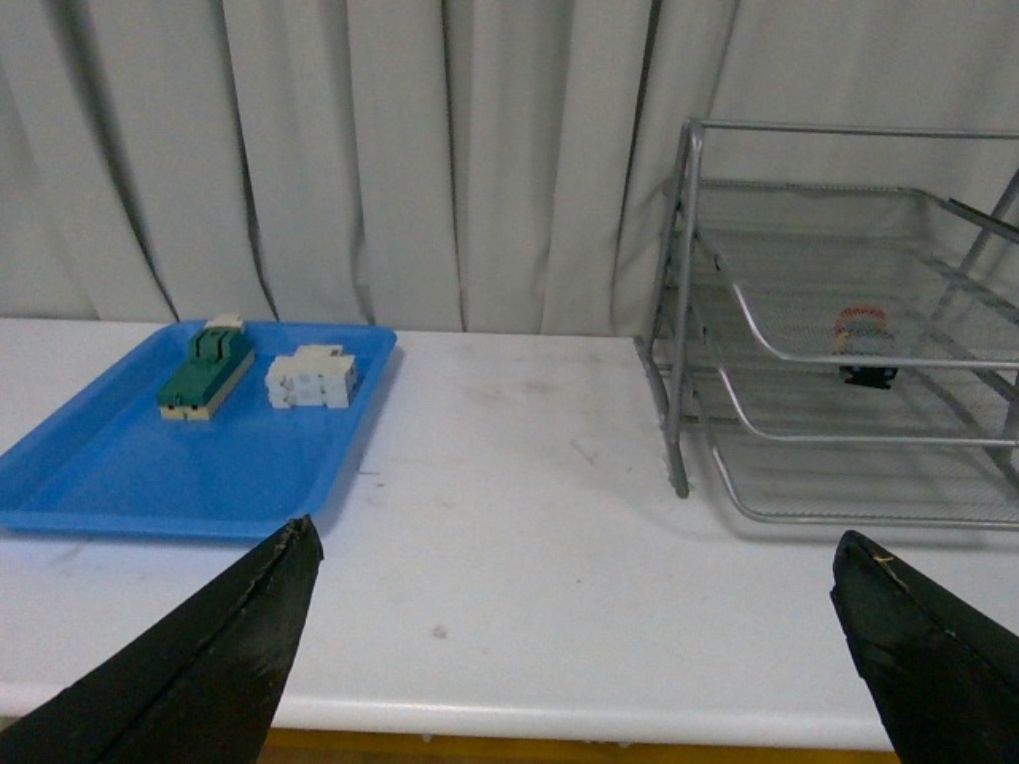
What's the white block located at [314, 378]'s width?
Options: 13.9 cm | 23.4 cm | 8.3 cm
8.3 cm
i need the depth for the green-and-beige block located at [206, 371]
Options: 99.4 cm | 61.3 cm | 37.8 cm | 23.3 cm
61.3 cm
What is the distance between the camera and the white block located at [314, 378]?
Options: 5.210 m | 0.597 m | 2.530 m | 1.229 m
0.597 m
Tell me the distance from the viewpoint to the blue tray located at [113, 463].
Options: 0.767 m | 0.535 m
0.535 m
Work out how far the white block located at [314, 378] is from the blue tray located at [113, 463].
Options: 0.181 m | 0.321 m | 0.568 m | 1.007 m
0.181 m
